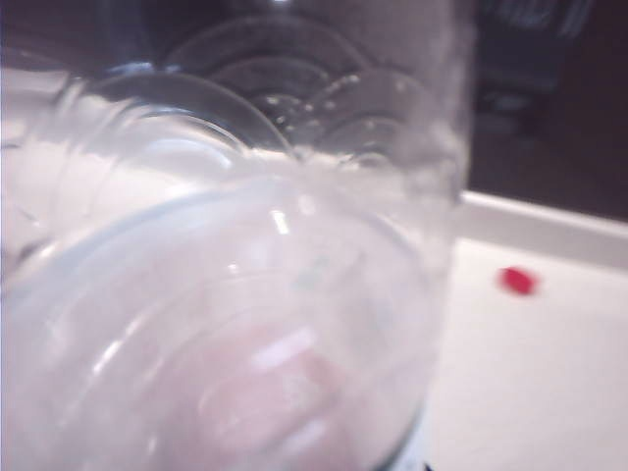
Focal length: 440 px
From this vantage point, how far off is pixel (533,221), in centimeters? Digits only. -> 49.6
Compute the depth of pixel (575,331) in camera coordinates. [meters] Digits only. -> 0.385
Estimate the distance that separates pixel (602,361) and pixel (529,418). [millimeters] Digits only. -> 116
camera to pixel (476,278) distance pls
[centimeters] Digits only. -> 44.0
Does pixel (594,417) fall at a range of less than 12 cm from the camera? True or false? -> false
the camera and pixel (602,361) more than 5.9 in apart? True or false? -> true
